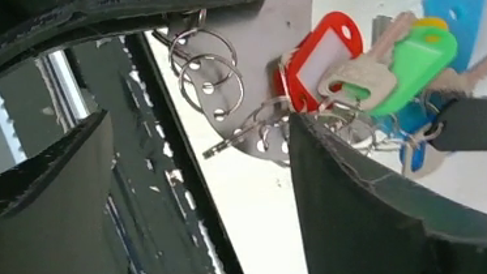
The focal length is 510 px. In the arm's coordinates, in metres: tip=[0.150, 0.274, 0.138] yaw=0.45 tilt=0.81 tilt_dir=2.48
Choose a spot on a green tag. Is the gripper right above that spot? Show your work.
Green tag: pixel (428, 50)
Where the gripper would land: (219, 109)
Gap right in the picture: about 0.059 m
Gap up in the picture: about 0.018 m
Picture right, in the arm's axes = (cos(yaw), sin(yaw)) = (cos(0.45), sin(0.45)) = (0.900, 0.435)
Picture up, in the arm's axes = (-sin(yaw), cos(yaw)) = (-0.435, 0.900)
Move = gap right * picture right + gap up * picture up = 0.059 * (0.900, 0.435) + 0.018 * (-0.435, 0.900) = (0.045, 0.042) m
Target = tip + move = (0.150, 0.274) + (0.045, 0.042) = (0.195, 0.316) m
Length of the move = sqrt(0.045^2 + 0.042^2) = 0.062 m
Lined up (within 0.02 m)? 0.062 >= 0.02, so no
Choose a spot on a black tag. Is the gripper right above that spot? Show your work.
Black tag: pixel (477, 124)
Where the gripper would land: (219, 109)
Gap right in the picture: about 0.077 m
Gap up in the picture: about -0.011 m
Picture right, in the arm's axes = (cos(yaw), sin(yaw)) = (cos(0.45), sin(0.45)) = (0.900, 0.435)
Picture up, in the arm's axes = (-sin(yaw), cos(yaw)) = (-0.435, 0.900)
Move = gap right * picture right + gap up * picture up = 0.077 * (0.900, 0.435) + (-0.011) * (-0.435, 0.900) = (0.074, 0.024) m
Target = tip + move = (0.150, 0.274) + (0.074, 0.024) = (0.224, 0.298) m
Length of the move = sqrt(0.074^2 + 0.024^2) = 0.078 m
Lined up (within 0.02 m)? 0.078 >= 0.02, so no
